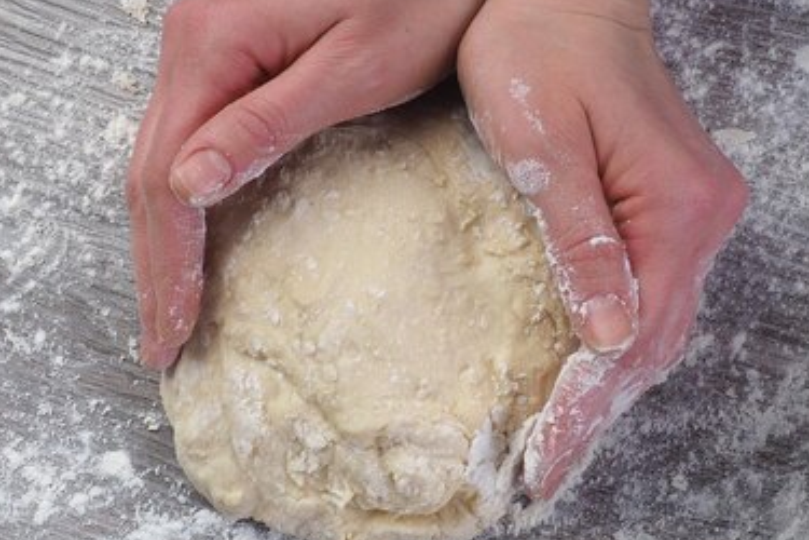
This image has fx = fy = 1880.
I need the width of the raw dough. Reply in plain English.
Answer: 16.0 cm, roughly.
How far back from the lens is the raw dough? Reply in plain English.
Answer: About 65.0 cm from the camera.
